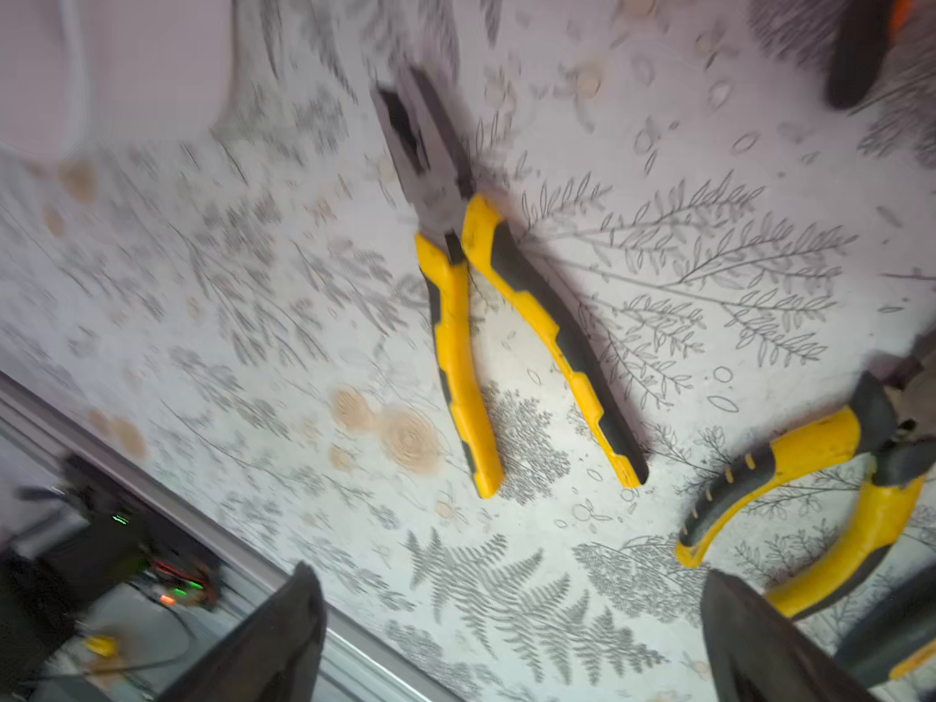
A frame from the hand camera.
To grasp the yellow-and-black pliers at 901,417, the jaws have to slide right.
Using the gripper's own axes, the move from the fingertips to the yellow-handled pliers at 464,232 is 0.018 m to the left, 0.059 m up and 0.104 m forward.
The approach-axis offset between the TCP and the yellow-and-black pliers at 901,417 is 0.051 m.
